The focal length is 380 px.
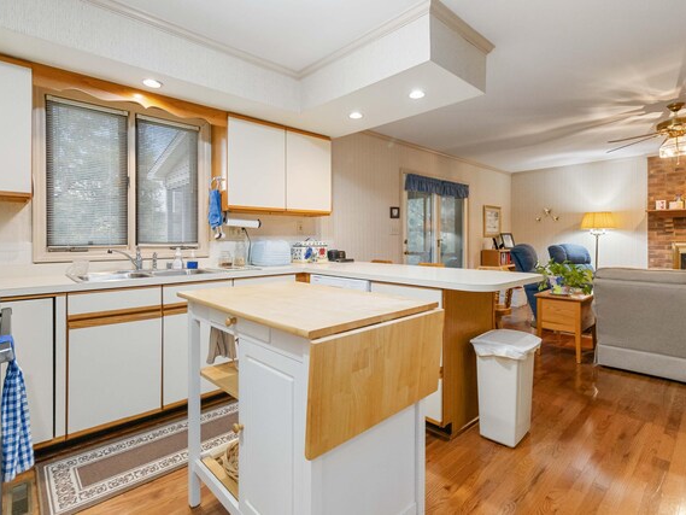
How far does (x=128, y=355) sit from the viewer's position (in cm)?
235

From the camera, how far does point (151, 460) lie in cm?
207

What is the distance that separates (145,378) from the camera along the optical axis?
2.41 m

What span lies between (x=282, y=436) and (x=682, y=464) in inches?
86.3

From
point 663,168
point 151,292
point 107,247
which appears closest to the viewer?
point 151,292

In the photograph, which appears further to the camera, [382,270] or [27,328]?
[382,270]

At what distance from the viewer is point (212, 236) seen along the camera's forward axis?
134 inches

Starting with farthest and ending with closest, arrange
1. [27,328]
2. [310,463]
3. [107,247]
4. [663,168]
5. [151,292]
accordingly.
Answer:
[663,168] → [107,247] → [151,292] → [27,328] → [310,463]

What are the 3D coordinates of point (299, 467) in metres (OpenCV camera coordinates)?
(-0.13, 0.62, 1.12)

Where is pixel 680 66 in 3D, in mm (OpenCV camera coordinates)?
(2766, -1561, 3143)

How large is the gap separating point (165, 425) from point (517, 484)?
2.09 meters

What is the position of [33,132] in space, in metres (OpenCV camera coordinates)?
(-2.01, -0.81, 2.47)

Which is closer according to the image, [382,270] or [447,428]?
[447,428]

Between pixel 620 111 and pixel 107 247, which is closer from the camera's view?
pixel 107 247

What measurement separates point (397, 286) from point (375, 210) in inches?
99.7

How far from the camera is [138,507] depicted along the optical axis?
67.4 inches

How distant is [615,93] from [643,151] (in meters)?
3.06

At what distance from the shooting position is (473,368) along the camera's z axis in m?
2.48

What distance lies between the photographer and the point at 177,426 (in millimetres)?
2444

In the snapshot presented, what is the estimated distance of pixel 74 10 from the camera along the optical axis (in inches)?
83.4

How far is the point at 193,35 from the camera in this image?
100 inches

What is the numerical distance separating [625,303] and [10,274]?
4.58m

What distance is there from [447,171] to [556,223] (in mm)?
2701
